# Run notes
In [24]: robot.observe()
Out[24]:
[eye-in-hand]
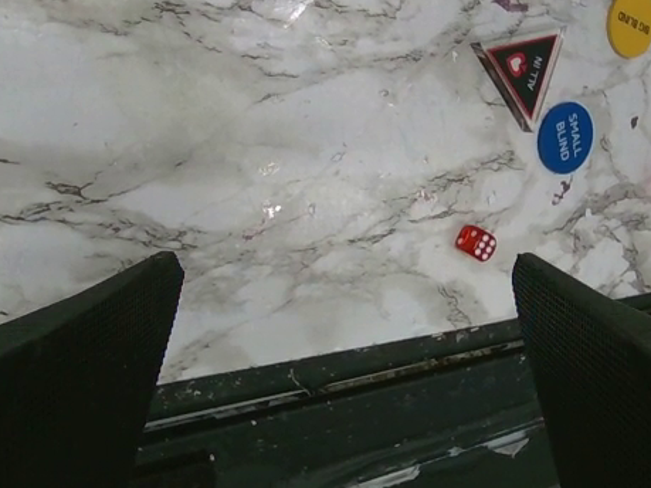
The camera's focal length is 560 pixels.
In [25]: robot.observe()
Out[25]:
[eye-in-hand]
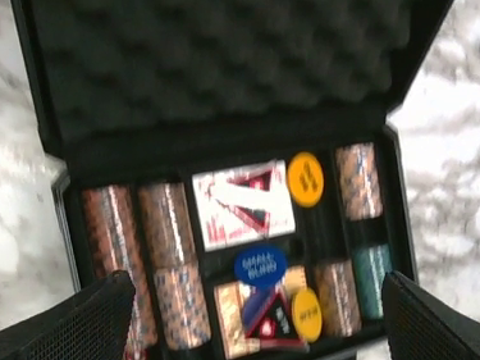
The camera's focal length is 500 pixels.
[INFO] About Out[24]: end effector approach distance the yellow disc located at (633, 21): 10.2 inches
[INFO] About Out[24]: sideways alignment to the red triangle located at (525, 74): 4.0 inches right
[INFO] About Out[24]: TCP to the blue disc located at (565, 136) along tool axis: 7.4 inches
